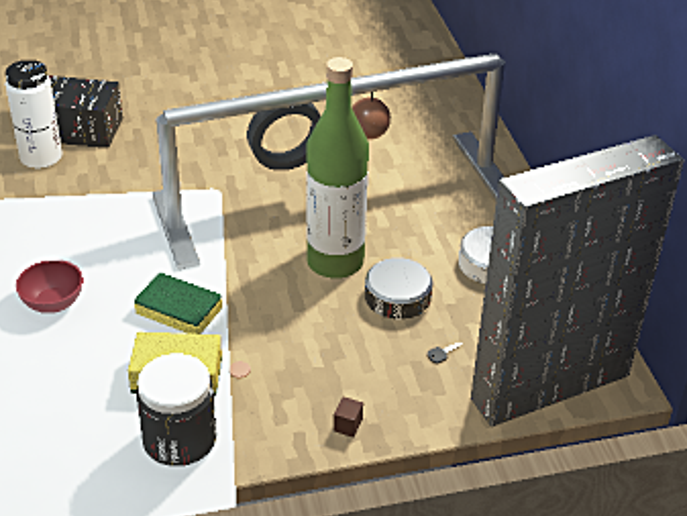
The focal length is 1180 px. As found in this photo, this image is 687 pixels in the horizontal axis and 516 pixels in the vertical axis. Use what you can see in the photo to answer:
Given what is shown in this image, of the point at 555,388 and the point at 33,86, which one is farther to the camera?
the point at 33,86

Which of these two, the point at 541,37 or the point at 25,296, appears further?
the point at 541,37

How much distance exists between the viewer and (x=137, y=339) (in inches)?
54.67

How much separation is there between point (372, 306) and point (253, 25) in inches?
28.40

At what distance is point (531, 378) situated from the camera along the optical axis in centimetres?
132.4

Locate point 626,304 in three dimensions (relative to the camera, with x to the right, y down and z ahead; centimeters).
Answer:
(31.6, 5.2, 131.8)

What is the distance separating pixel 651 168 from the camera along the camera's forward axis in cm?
118.7

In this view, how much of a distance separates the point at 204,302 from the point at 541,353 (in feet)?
1.382

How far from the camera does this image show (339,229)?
1479mm

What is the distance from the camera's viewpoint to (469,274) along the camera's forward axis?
5.016ft

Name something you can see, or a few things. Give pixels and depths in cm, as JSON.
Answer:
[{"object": "box", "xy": [86, 111], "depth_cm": 169.4}, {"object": "jar", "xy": [176, 410], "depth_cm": 123.9}]

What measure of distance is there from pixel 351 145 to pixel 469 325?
0.889 ft

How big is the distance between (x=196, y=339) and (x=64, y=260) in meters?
0.267

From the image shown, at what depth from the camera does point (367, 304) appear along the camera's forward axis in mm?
1490

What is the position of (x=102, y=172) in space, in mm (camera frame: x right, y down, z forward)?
(-344, -123, 1692)

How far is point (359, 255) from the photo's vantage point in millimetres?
1530

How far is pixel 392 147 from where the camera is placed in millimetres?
1751
